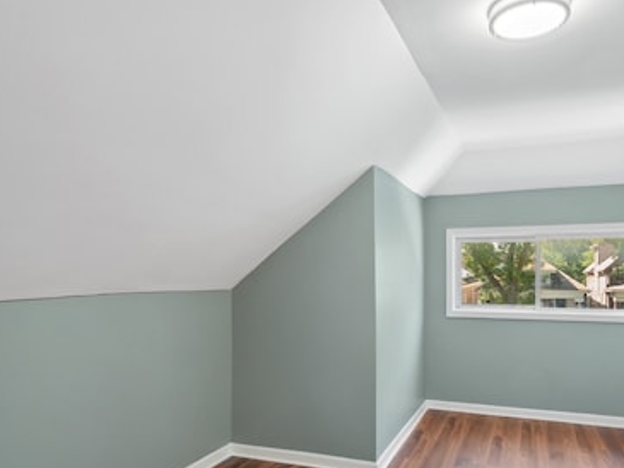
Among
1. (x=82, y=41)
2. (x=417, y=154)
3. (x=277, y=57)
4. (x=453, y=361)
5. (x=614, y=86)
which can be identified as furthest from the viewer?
(x=453, y=361)

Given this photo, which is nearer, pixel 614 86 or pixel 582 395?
pixel 614 86

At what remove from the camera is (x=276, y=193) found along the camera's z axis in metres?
2.62

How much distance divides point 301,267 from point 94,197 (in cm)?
162

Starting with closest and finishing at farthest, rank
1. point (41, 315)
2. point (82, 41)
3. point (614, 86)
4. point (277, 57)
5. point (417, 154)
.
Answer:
point (82, 41) → point (277, 57) → point (41, 315) → point (614, 86) → point (417, 154)

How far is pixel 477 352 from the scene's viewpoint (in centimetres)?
399

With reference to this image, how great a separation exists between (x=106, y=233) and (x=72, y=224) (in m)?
0.19

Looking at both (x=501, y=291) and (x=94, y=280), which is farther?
(x=501, y=291)

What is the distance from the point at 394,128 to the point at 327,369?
168 cm

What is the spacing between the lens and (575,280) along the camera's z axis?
389cm

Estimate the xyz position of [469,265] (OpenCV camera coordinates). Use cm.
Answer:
(159, 32, 430)

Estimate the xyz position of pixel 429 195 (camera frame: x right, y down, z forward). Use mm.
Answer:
(1186, -371, 4327)

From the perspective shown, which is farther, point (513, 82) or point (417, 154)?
point (417, 154)

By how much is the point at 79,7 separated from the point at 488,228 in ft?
12.1

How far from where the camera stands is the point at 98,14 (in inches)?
51.6

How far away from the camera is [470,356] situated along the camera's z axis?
402 cm

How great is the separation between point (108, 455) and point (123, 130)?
5.80 feet

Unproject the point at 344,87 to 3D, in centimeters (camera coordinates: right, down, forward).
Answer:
(17, -70, 220)

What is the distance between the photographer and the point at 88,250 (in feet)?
6.84

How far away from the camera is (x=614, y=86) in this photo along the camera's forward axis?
260 centimetres

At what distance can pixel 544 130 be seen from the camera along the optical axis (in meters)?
3.34

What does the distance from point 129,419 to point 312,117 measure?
1.94 m

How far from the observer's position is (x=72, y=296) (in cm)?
231
